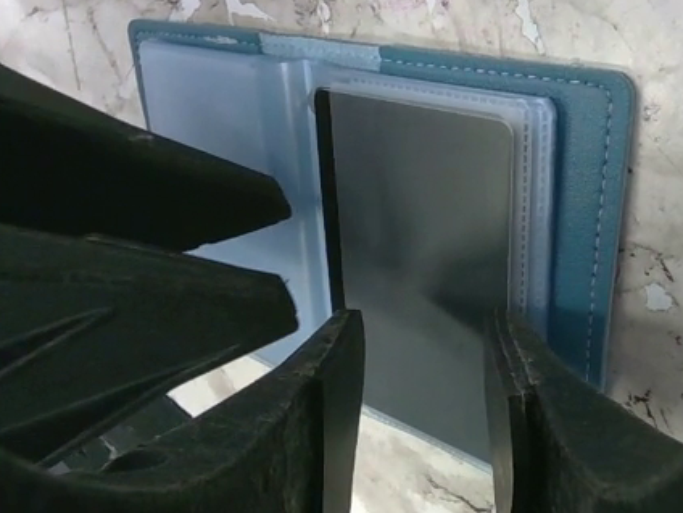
What's the z-distance of pixel (390, 370) from the camera? Report lengths in centimetres. Format: JSON
Answer: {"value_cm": 18.4}
please estimate depth for pixel (393, 163)
Report lengths in centimetres. Format: JSON
Answer: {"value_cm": 15.5}
Work out how far pixel (438, 100) is from the camera's viewpoint. Report lengths in centimetres. Format: JSON
Answer: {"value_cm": 14.1}
